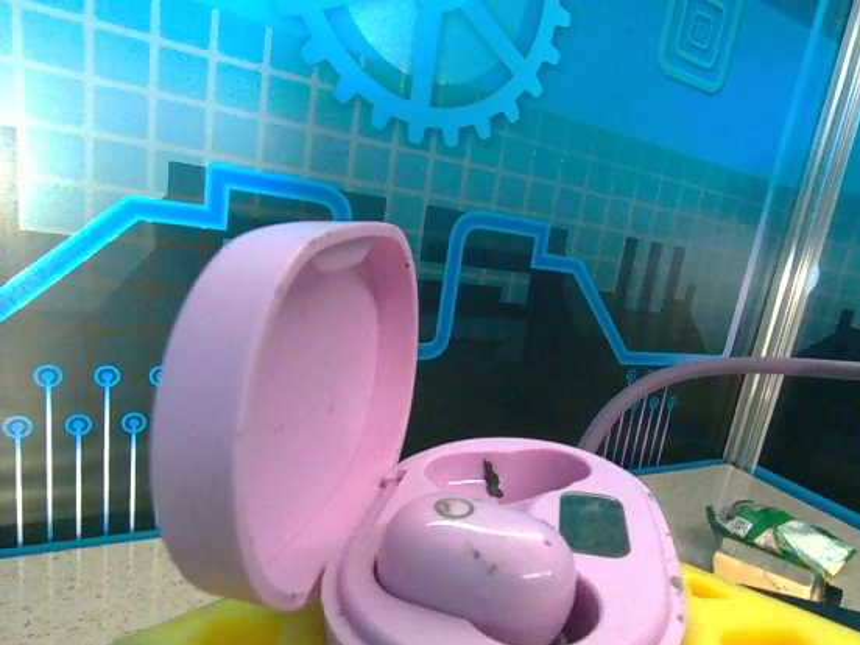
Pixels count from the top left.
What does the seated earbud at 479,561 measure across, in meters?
Approx. 0.012m
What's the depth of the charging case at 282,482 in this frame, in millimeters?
Approx. 69mm
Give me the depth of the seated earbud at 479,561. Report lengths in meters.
Approx. 0.058m
